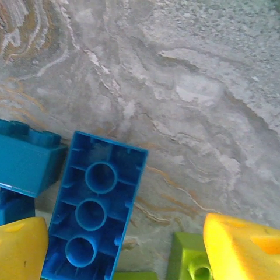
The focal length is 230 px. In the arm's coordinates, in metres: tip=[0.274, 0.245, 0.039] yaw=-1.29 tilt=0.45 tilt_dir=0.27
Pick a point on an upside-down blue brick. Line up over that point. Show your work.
Upside-down blue brick: pixel (96, 210)
Where the gripper would land: (125, 222)
Error right in the picture ≈ -0.014 m
Error up in the picture ≈ 0.003 m
Picture right, in the arm's axes = (cos(yaw), sin(yaw)) = (cos(-1.29), sin(-1.29)) = (0.277, -0.961)
Picture up, in the arm's axes = (-sin(yaw), cos(yaw)) = (0.961, 0.277)
Move = error right · picture right + error up · picture up = -0.014 · (0.277, -0.961) + 0.003 · (0.961, 0.277) = (-0.001, 0.014) m
Target = tip + move = (0.274, 0.245) + (-0.001, 0.014) = (0.273, 0.259) m
Distance to move = √((-0.001)² + 0.014²) = 0.014 m
Lined up to begin with (within 0.02 m)? 0.014 < 0.02, so yes
